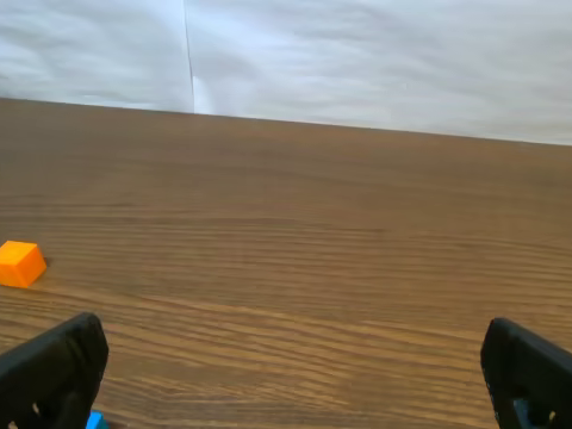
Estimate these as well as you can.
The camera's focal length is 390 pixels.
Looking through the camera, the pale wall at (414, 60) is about 54 centimeters away.
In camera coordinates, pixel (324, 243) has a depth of 38 centimeters.
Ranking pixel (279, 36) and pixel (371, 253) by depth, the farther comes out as pixel (279, 36).
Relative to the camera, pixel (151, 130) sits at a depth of 58 centimeters.
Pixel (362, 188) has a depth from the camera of 46 centimeters.
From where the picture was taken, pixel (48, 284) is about 32 centimeters away.
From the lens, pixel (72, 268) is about 34 centimeters away.
